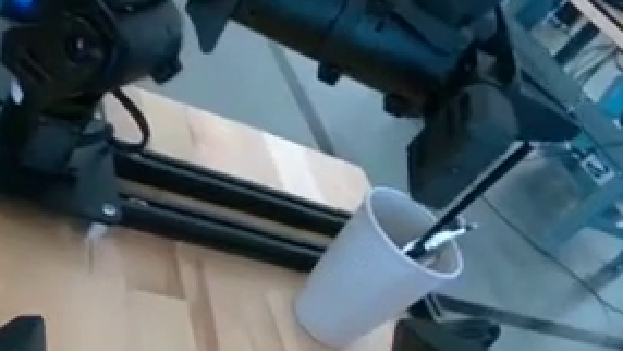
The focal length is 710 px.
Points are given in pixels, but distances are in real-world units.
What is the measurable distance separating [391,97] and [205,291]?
7.93 inches

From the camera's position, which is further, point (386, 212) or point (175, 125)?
point (175, 125)

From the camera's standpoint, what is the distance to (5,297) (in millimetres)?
391

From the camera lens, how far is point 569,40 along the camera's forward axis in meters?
4.138

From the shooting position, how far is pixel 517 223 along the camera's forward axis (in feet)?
11.333

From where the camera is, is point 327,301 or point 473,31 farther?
point 327,301

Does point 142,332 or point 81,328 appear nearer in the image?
point 81,328

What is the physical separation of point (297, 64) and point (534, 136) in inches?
117.48

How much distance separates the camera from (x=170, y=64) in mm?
427

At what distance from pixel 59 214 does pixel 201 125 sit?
0.228 metres

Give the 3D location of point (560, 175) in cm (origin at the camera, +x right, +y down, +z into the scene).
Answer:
(128.8, 1.3, 413.7)

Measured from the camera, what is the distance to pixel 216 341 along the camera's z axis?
47.9 cm

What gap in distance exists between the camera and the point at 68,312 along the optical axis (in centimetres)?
41.4

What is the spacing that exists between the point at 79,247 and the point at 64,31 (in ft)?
0.512

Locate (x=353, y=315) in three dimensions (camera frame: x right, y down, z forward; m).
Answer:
(0.029, 0.103, 0.532)

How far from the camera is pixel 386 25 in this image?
37.5 cm

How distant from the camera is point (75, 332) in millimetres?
406
